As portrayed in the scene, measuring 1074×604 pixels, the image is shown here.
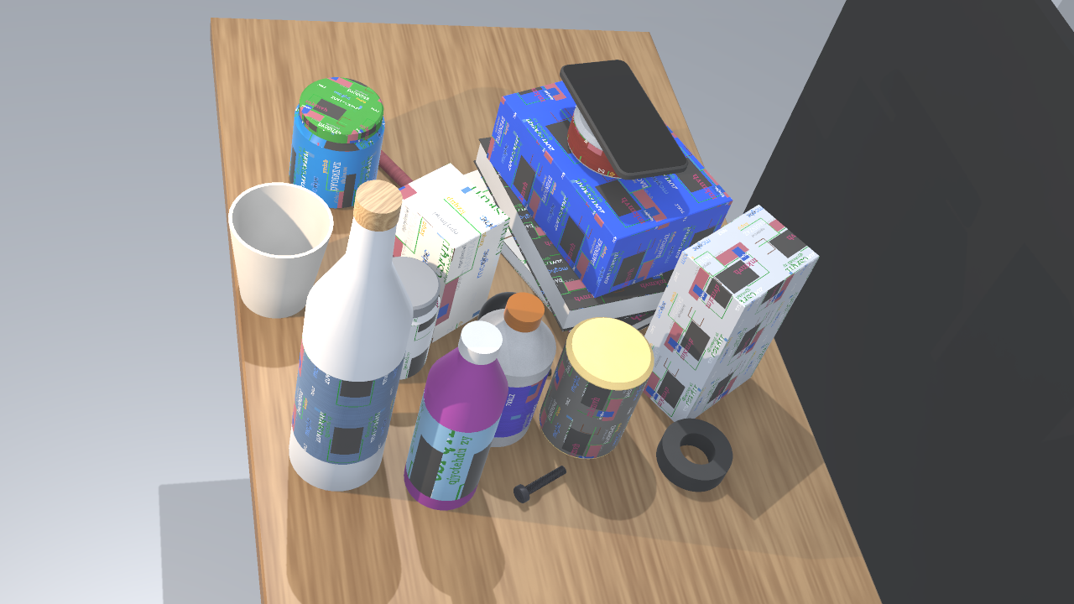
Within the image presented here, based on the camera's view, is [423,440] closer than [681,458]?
Yes

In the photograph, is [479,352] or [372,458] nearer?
[479,352]

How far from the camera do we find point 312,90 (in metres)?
1.17

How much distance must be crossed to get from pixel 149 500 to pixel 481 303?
0.95 m

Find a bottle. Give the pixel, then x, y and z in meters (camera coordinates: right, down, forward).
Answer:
(352, 351), at (-0.128, 0.035, 0.884)

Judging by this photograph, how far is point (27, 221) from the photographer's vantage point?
2.18 metres

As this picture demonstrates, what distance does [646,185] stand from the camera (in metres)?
1.14

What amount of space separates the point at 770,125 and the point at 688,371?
1.78 meters

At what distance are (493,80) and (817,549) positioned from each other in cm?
61.4

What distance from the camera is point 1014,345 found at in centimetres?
127.0

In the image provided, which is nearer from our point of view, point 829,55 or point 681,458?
point 681,458

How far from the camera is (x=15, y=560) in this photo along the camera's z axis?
1.79 meters

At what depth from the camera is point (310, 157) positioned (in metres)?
1.17

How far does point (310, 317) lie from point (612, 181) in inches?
13.92

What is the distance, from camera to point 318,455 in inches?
38.91

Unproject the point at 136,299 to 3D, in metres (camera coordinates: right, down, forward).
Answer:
(-0.666, -0.003, 2.125)

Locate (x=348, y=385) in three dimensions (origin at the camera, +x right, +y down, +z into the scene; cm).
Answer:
(-13.5, 6.0, 91.4)

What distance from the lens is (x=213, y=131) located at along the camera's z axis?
2410 millimetres
